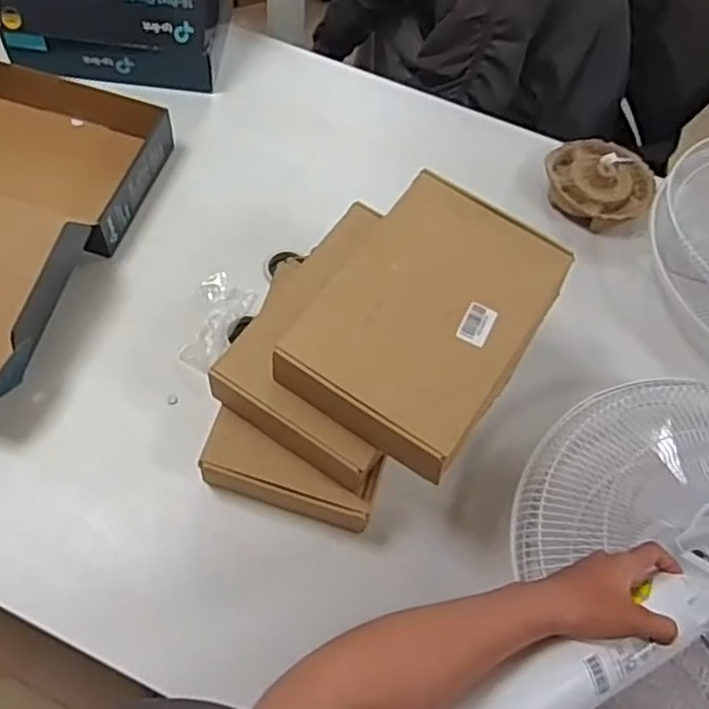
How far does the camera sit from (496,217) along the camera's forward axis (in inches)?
30.51

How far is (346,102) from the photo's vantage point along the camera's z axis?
3.745 feet

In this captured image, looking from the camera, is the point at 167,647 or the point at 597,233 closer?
the point at 167,647

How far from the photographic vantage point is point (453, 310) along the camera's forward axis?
732mm

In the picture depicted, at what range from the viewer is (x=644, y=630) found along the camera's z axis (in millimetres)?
566

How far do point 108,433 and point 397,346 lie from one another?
1.290 ft

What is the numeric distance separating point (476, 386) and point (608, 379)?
33.6 cm

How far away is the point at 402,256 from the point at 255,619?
1.476 ft

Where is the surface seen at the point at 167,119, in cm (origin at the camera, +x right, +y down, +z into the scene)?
(-28.2, -34.6, 99.6)

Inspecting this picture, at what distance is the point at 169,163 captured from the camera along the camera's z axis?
104.6cm

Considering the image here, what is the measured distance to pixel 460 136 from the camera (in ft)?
3.637

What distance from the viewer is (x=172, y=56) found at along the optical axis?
3.473 feet

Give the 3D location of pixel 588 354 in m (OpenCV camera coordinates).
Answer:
(0.323, 0.003, 0.978)

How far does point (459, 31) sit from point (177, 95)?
48.3 cm

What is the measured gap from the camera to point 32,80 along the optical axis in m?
1.073

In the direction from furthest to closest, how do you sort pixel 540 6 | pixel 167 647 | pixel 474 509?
pixel 540 6, pixel 474 509, pixel 167 647

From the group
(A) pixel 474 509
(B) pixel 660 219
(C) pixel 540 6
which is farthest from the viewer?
(C) pixel 540 6

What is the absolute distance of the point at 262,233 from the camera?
1002 mm

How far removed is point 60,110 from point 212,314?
0.483 meters

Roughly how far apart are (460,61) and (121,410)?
821 millimetres

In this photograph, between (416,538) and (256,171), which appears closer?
(416,538)

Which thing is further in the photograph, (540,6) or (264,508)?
(540,6)

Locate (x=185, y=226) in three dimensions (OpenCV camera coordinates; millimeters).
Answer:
(-256, -188, 997)
